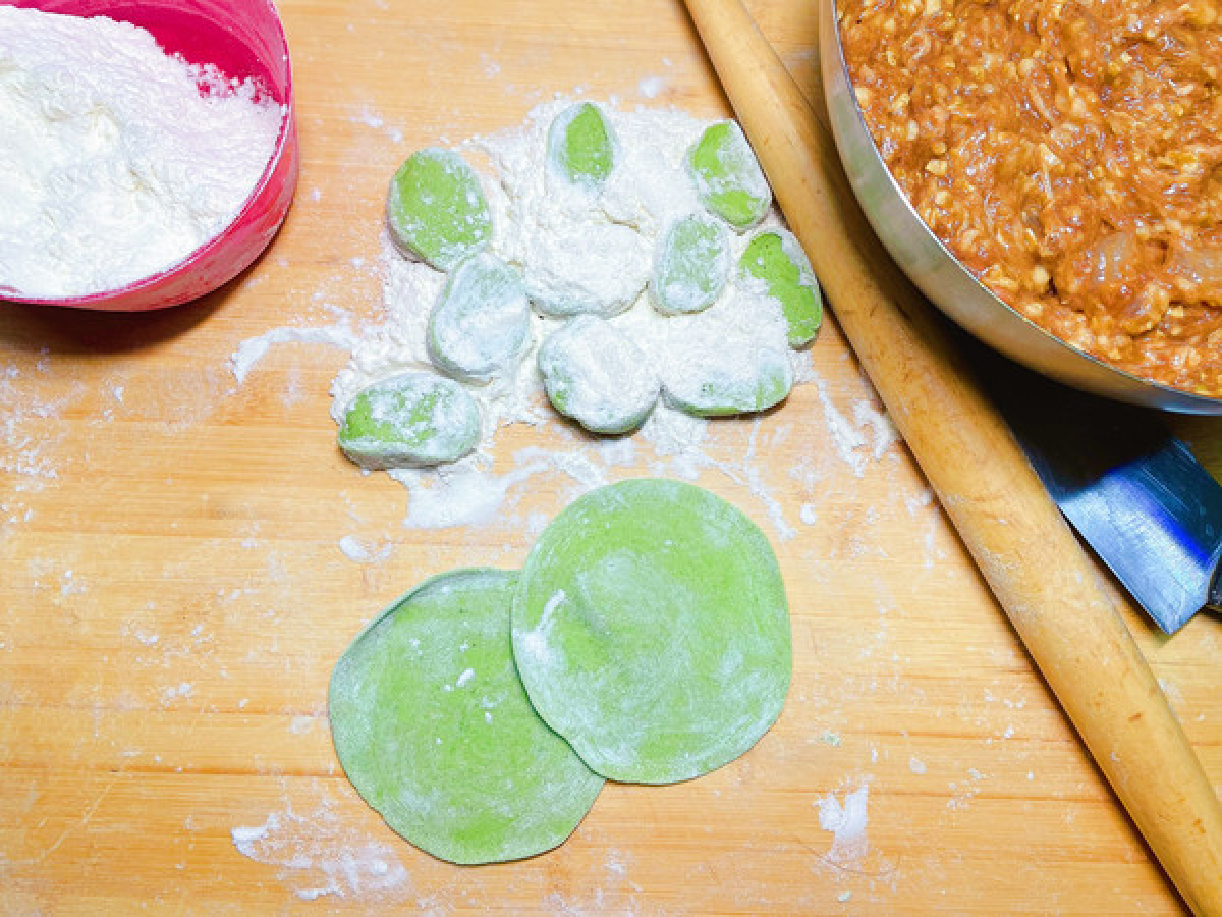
1. what is distance of the surface at [1155, 514] to the camera
(1) 74.6 centimeters
(2) 45.6 centimeters
(2) 45.6 centimeters
2. what is distance of the smooth green dough disc at pixel [654, 630] to the camera
(1) 46.0 centimeters
(2) 25.2 centimeters
(1) 46.0 centimeters
3. what is distance of the surface at [819, 272] to the camera
(1) 91.4 centimeters
(2) 47.0 centimeters
(3) 177.6 centimeters
(4) 345.1 centimeters
(2) 47.0 centimeters
4. what is distance of the surface at [119, 649] to the camera
(1) 86.6 centimeters
(2) 24.5 centimeters
(3) 46.1 centimeters
(3) 46.1 centimeters
5. what is distance of the surface at [123, 553] to the camera
(1) 22.6 centimeters
(2) 197.5 centimeters
(3) 46.5 centimeters
(4) 95.8 centimeters
(3) 46.5 centimeters
6. need distance the surface at [819, 272] to the smooth green dough disc at pixel [654, 630]
(1) 25.1 centimeters
(2) 11.9 centimeters
(2) 11.9 centimeters
